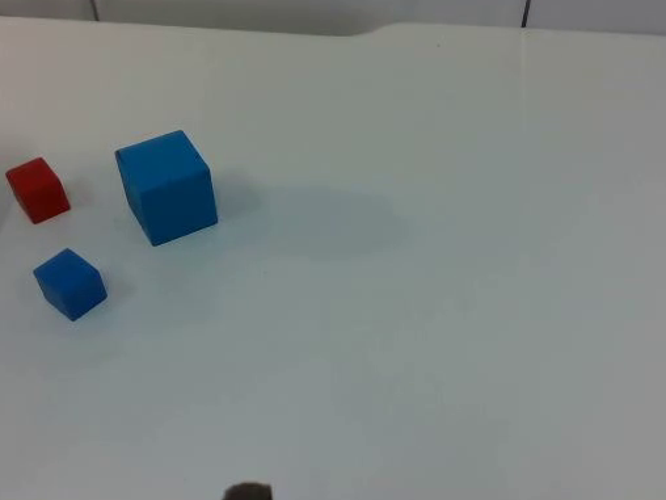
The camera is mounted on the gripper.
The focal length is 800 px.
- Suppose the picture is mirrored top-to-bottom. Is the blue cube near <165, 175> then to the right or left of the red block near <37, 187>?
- right
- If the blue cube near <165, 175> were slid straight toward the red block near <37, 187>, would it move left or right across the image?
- left
